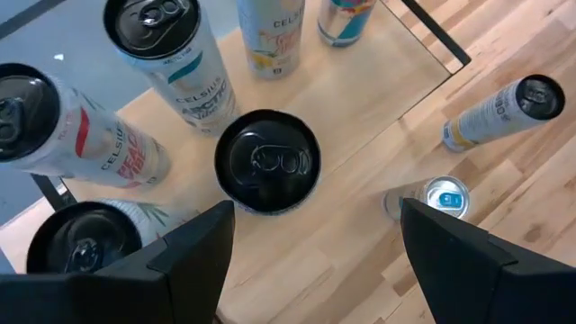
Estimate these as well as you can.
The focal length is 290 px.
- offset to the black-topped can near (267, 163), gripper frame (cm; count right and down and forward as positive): -2.1, -0.6, 4.0
